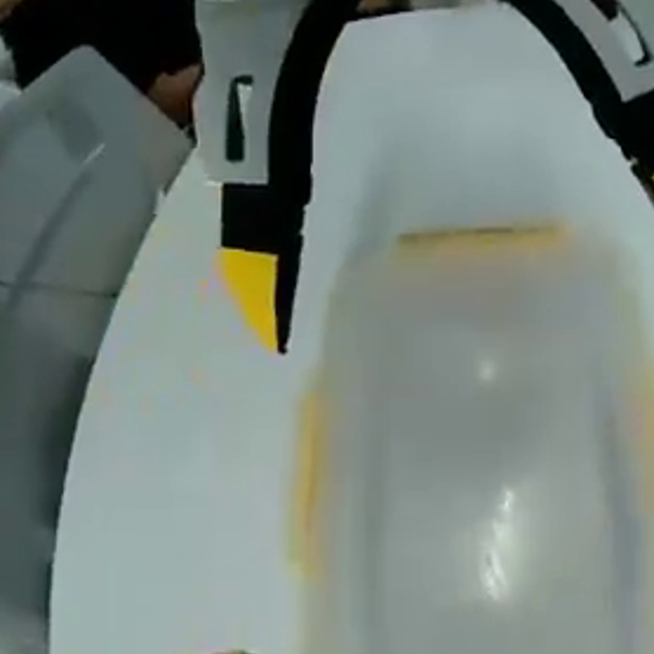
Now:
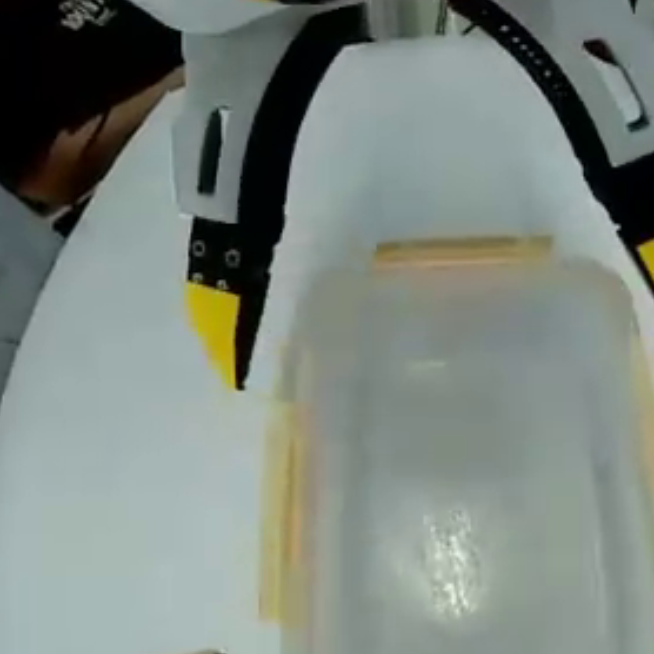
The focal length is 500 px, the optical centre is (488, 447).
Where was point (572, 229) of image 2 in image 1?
hidden
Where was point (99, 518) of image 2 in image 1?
hidden
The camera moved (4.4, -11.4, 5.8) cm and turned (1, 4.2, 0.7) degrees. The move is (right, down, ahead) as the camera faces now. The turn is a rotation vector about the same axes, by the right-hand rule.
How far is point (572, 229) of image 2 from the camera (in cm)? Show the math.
Match in image 1: hidden, so can't triangulate
Depth ≈ 26.1 cm
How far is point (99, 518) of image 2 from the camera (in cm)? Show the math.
Match in image 1: hidden, so can't triangulate
Depth ≈ 18.9 cm
